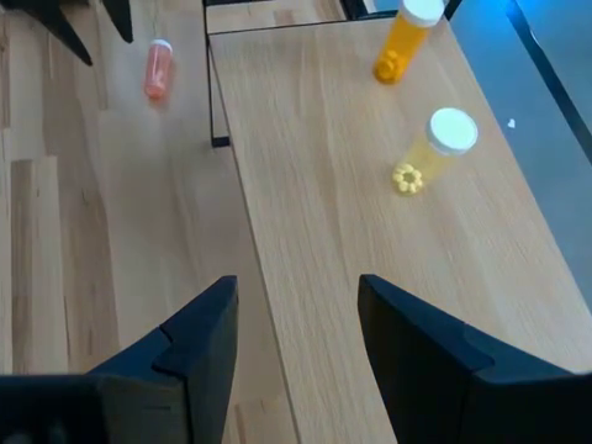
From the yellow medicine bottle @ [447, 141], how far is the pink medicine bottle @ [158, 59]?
The 3D distance between the yellow medicine bottle @ [447, 141] and the pink medicine bottle @ [158, 59] comes to 35.2 cm.
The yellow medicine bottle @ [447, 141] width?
The physical width of the yellow medicine bottle @ [447, 141] comes out to 2.3 cm.
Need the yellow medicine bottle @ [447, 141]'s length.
The object referred to as the yellow medicine bottle @ [447, 141] is roughly 6.5 cm long.
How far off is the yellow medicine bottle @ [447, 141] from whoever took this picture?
The yellow medicine bottle @ [447, 141] sits 20.9 cm from the camera.
